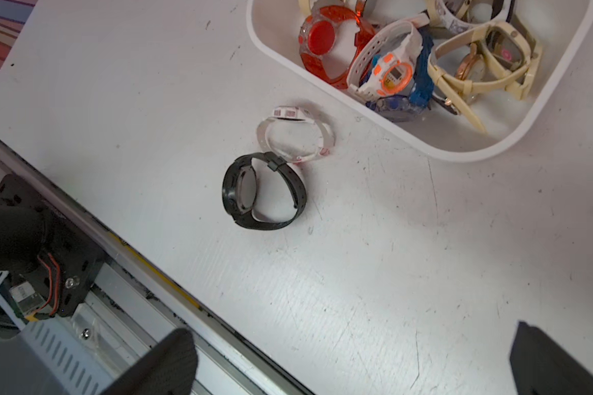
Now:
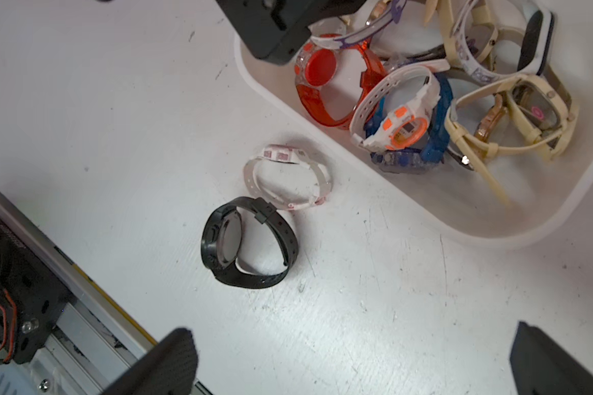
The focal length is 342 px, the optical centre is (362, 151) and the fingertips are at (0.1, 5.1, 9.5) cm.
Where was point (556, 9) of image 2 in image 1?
out of view
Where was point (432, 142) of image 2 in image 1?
[417, 88]
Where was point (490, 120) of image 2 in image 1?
[466, 65]
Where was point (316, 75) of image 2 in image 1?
[317, 44]
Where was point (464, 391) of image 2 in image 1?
[456, 305]
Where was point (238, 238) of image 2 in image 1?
[253, 192]
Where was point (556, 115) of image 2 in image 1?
[520, 53]
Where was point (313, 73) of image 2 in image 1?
[315, 43]
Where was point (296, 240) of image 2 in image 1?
[304, 188]
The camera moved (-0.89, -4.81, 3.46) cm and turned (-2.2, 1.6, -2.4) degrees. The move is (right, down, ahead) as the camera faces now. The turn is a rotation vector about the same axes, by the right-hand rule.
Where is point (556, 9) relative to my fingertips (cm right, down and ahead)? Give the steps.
Same point in image 1: out of view, so can't triangulate
Depth by eye ≈ 22.3 cm
Right of the camera ≈ 12.7 cm
Down from the camera ≈ -8.7 cm
From the fingertips = (right, down, depth) - fingertips = (12.7, -8.7, 22.3) - (0.1, 5.1, 9.5) = (12.6, -13.8, 12.8) cm
Between the fingers? no
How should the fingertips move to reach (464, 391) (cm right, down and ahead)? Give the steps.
Same point in image 1: (456, 305)
Lens distortion: small
With the camera's turn undone = (456, 305) rotated by (2.2, -1.6, 2.4) degrees = (438, 292)
Disparity in y = 292 - 391 = -99 px
Pixels from centre = 292 - 151 = 141 px
Depth = (focal length · move down - pixels from centre · move ahead) / disparity = (342 · (-4.81) - 141 · 3.46) / (-99) = (-1645.02 - 487.86) / (-99) = -2132.88 / (-99) = 21.5 cm
Right of the camera ≈ 6.5 cm
Down from the camera ≈ 14.0 cm
From the fingertips = (right, down, depth) - fingertips = (6.5, 14.0, 21.5) - (0.1, 5.1, 9.5) = (6.4, 8.9, 12.0) cm
Between the fingers? no
